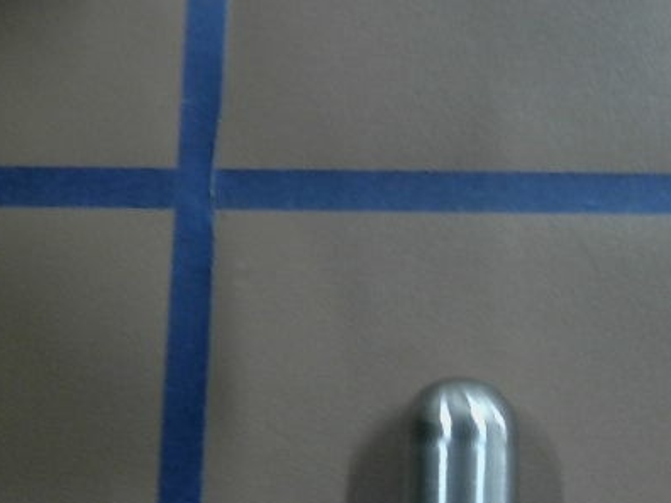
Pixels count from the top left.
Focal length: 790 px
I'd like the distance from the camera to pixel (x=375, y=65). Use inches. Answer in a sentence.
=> The depth is 7.3 inches.
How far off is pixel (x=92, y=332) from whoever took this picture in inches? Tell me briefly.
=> 7.2 inches.
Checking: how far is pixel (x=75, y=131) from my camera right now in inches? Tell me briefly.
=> Somewhere near 7.5 inches.
